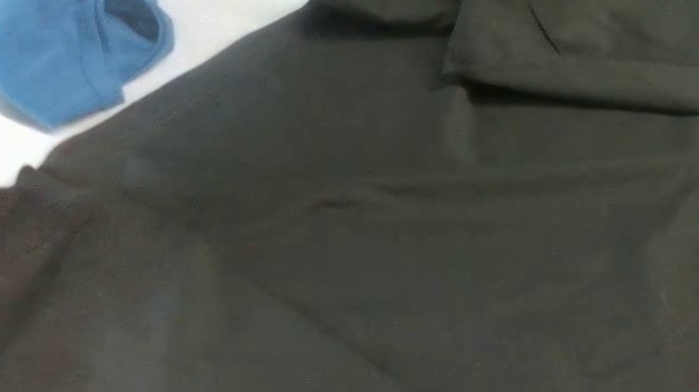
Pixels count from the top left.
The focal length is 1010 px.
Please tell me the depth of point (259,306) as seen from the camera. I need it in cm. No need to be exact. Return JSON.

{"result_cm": 51}

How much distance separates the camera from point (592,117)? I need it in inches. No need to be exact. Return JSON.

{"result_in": 22}

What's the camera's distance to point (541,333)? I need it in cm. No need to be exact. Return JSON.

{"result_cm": 47}

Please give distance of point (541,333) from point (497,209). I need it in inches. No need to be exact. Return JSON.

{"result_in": 3}

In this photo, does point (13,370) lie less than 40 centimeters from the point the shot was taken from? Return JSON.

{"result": false}

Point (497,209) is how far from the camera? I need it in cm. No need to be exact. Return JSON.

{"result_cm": 52}

